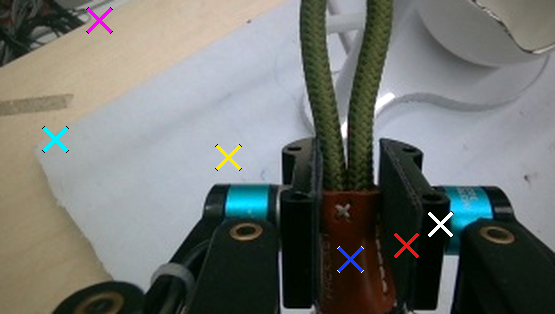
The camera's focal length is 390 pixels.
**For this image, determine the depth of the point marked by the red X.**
7.5 cm

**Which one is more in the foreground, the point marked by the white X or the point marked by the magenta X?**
the point marked by the white X

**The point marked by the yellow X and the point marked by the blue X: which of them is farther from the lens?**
the point marked by the yellow X

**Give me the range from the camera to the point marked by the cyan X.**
29.9 cm

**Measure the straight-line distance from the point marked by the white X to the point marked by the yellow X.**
23.8 cm

